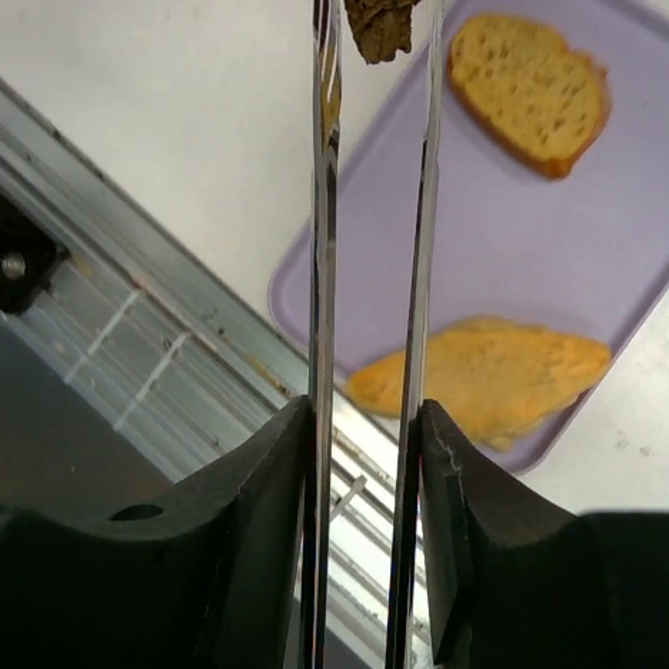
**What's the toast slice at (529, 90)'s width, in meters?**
0.074 meters

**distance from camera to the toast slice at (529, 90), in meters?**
0.351 meters

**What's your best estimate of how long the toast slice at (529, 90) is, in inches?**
4.4 inches

